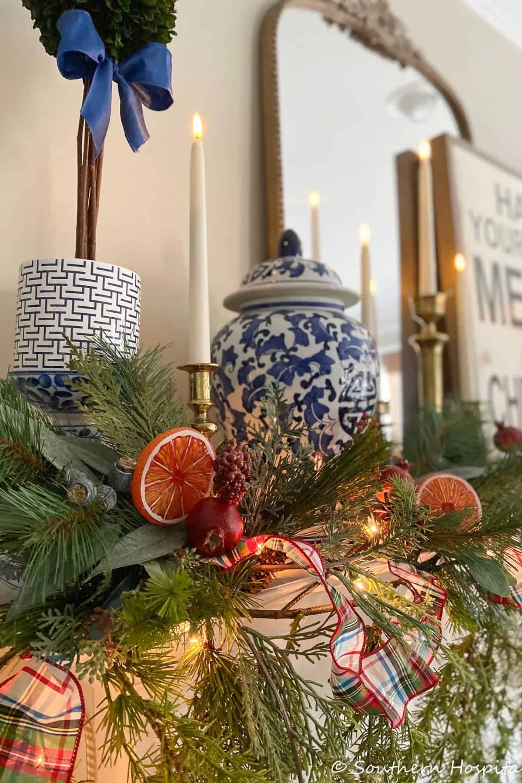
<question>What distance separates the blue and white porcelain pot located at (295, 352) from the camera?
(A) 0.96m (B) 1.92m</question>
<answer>(A)</answer>
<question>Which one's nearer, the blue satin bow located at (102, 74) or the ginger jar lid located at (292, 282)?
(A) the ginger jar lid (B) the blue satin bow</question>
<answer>(B)</answer>
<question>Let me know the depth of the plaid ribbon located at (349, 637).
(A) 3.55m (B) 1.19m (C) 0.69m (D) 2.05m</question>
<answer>(C)</answer>
